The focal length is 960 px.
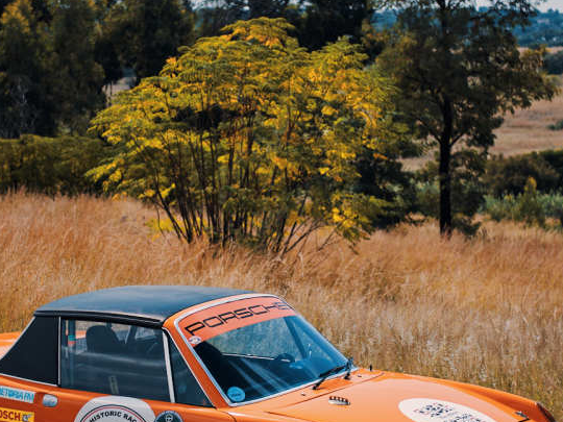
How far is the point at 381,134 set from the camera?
15246mm

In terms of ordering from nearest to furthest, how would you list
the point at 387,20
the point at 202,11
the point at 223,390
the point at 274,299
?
the point at 223,390, the point at 274,299, the point at 387,20, the point at 202,11

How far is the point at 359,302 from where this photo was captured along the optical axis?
1156 cm

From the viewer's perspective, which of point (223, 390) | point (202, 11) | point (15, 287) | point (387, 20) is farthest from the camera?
point (202, 11)

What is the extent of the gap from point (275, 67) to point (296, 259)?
2.97m

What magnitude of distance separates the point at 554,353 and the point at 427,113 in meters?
20.7

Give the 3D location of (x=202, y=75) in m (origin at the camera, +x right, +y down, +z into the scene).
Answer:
(-1.18, -2.01, 14.33)

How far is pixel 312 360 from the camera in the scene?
5940 millimetres

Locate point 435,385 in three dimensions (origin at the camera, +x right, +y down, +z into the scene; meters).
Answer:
(0.96, 1.08, 5.98)

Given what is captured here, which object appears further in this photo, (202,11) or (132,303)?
(202,11)

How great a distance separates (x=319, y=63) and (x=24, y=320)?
248 inches

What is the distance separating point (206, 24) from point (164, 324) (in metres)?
41.3

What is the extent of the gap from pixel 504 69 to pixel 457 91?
6.02ft

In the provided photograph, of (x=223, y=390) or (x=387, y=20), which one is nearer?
(x=223, y=390)

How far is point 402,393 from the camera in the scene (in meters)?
5.65

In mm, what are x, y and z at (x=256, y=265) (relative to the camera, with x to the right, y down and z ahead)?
(-361, 794, 14016)

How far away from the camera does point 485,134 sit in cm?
2994

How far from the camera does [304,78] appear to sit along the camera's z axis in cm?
1482

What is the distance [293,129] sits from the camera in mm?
15259

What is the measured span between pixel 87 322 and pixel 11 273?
20.5ft

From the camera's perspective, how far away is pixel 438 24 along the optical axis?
95.2 ft

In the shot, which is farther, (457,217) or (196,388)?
(457,217)

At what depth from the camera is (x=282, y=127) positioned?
1495 cm
